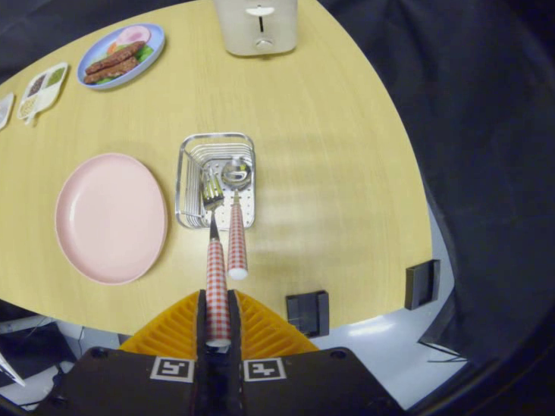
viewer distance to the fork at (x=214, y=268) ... 14 centimeters.
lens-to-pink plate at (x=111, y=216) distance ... 30 centimeters.
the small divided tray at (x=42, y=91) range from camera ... 30 centimeters.
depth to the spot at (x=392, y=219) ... 33 centimeters.
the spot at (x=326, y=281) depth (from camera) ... 32 centimeters.
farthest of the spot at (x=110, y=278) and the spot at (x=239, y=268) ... The spot at (x=110, y=278).
